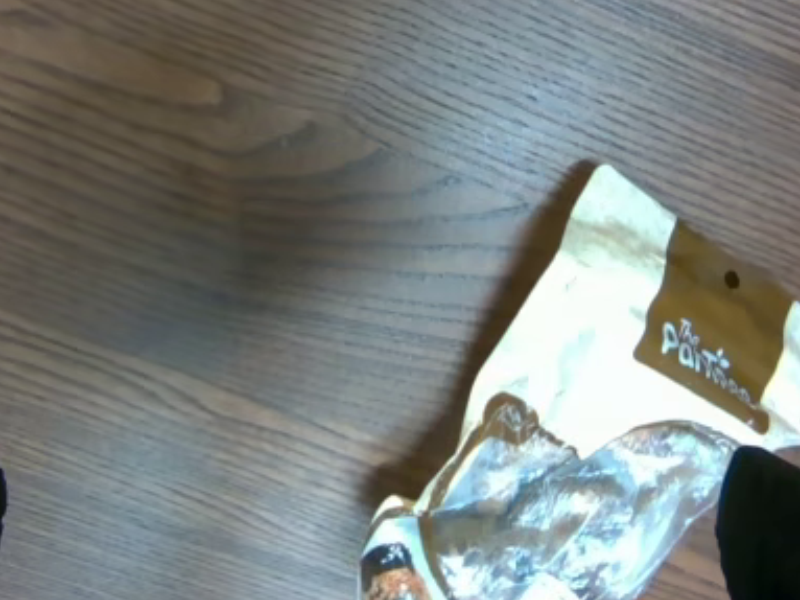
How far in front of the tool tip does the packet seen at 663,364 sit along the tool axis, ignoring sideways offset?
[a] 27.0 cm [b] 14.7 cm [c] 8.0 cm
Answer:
b
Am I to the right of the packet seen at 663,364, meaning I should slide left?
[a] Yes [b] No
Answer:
b
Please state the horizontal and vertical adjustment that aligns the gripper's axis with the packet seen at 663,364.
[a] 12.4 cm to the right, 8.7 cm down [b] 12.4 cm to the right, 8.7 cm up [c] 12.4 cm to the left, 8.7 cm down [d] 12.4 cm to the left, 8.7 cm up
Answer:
a
